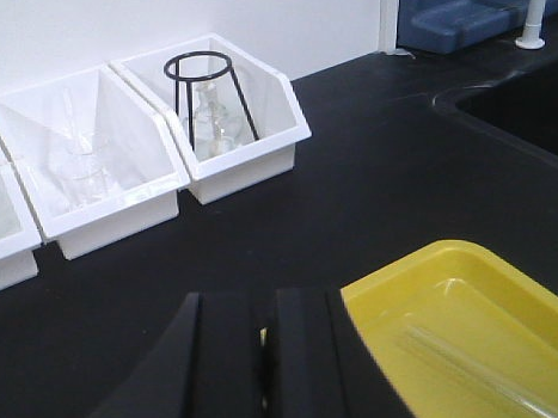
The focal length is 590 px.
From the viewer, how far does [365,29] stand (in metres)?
0.969

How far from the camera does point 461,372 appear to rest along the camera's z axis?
491mm

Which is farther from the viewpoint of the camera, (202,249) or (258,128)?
(258,128)

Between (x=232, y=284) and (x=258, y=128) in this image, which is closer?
(x=232, y=284)

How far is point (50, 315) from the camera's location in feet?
1.840

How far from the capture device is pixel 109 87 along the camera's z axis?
0.730 metres

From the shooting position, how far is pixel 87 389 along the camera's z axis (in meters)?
0.493

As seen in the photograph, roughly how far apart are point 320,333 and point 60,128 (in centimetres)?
72.1

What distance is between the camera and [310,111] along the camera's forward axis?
85.0 centimetres

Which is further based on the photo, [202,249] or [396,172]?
[396,172]

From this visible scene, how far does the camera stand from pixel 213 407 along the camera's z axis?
0.085m

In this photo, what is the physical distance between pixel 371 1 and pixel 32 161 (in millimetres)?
577

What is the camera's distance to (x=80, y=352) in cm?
52.5

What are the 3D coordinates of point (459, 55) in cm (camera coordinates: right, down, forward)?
(29.3, -25.0, 96.6)

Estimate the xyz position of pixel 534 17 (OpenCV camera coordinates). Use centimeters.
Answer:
(40.6, -30.5, 94.8)

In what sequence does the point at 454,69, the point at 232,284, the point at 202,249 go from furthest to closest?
the point at 454,69
the point at 202,249
the point at 232,284

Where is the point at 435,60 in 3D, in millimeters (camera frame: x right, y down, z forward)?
(253, -241, 960)

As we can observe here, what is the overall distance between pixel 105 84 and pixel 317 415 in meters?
0.714

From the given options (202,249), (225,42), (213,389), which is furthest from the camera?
(225,42)

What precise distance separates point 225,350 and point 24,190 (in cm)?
53.1

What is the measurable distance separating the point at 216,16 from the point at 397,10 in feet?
1.072

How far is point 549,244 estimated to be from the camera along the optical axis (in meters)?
0.605

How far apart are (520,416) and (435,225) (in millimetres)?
226
